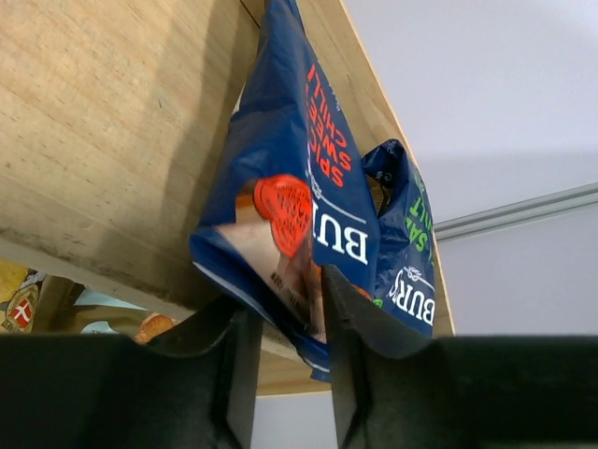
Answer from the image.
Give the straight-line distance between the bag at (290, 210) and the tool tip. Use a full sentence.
Measured from the fingertips, the bag at (290, 210) is 4.1 centimeters away.
